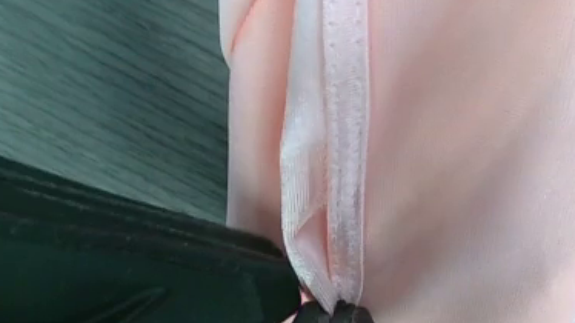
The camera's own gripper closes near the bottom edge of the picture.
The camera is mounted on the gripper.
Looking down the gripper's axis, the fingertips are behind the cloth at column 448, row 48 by 0.023 meters.
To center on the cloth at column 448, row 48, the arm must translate right.
